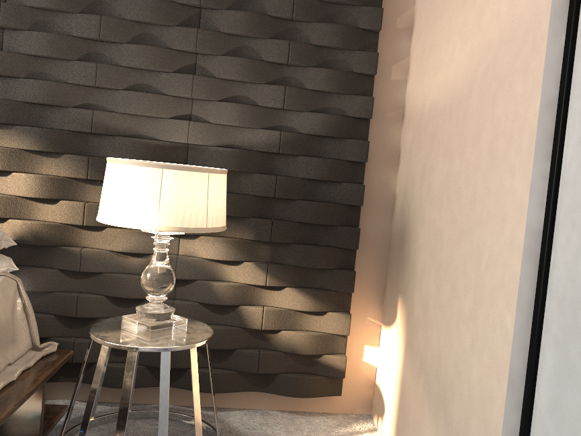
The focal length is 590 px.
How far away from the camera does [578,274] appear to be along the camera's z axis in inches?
45.0

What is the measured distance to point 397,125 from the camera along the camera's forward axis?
2733mm

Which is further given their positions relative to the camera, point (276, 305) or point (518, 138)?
point (276, 305)

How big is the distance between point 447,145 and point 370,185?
2.68ft

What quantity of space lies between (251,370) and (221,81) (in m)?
1.29

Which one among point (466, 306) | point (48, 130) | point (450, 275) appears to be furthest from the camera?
point (48, 130)

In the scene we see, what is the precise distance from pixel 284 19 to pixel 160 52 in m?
0.56

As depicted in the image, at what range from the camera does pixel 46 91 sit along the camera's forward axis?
8.41 ft

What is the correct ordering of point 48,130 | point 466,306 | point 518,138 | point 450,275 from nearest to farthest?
point 518,138 < point 466,306 < point 450,275 < point 48,130

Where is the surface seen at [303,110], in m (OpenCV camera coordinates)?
(0.06, -0.48, 2.64)

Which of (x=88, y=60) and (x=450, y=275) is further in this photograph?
(x=88, y=60)

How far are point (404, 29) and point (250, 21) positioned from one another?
2.33 feet

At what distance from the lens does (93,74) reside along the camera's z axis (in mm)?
2570

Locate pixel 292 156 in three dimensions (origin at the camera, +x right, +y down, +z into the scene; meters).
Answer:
(0.01, -0.28, 2.67)

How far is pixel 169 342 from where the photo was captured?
7.07ft

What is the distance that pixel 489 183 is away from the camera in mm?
1535

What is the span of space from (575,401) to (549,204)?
42cm

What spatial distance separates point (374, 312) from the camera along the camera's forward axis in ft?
9.20

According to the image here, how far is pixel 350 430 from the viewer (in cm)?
265

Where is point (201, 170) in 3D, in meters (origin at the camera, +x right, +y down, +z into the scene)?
(-0.31, -0.17, 2.09)

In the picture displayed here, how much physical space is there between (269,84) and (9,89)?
3.57 ft

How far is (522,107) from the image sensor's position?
1356mm
